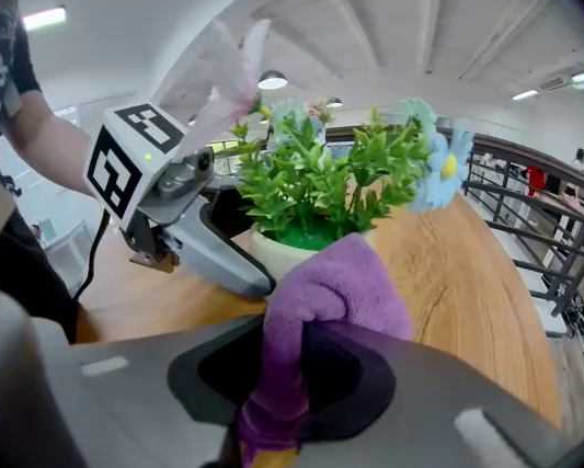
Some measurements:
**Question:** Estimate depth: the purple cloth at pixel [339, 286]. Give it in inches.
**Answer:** 3.6

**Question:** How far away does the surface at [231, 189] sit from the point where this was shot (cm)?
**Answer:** 17.1

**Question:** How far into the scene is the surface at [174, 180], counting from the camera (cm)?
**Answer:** 11.4

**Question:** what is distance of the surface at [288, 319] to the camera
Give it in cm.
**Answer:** 8.6

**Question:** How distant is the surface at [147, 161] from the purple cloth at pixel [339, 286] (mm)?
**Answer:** 146

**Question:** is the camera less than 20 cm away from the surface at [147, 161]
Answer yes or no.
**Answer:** yes

